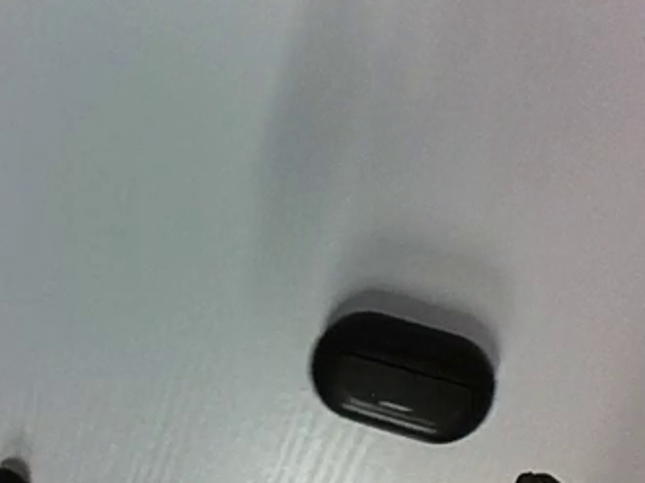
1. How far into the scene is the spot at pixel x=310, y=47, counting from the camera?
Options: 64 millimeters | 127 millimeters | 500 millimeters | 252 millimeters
252 millimeters
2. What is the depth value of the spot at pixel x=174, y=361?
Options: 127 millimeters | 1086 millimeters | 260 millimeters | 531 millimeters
260 millimeters
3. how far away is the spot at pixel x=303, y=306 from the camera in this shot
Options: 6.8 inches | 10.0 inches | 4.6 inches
10.0 inches
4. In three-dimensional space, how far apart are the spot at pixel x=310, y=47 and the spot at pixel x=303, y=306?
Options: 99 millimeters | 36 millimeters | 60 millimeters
99 millimeters
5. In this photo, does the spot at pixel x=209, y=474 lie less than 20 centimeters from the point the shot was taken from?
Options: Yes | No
No
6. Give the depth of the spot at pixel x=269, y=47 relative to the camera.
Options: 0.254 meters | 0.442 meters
0.254 meters
